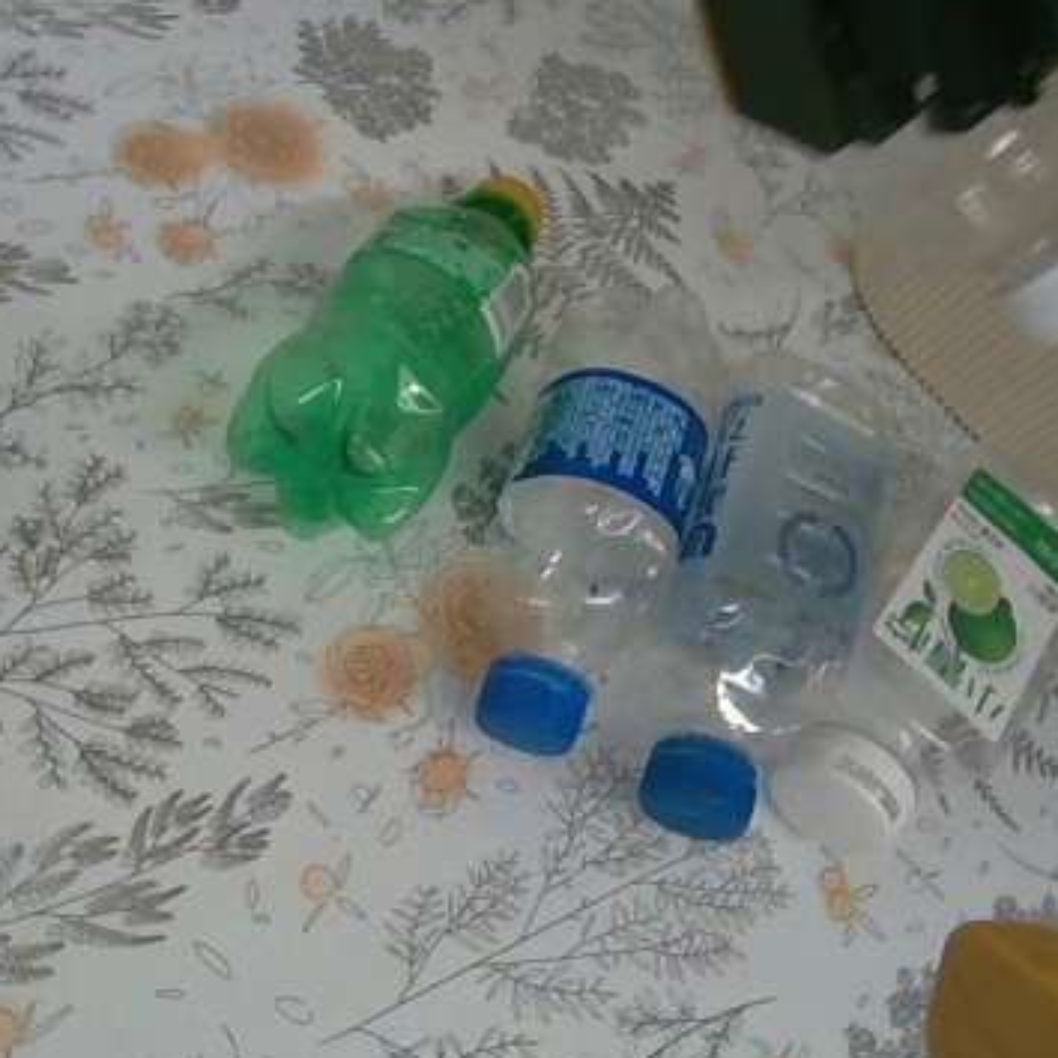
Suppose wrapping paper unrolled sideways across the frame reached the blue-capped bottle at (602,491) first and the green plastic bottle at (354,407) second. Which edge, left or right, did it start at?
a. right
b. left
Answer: a
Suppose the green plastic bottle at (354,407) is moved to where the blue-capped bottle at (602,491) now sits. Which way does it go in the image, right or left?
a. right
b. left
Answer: a
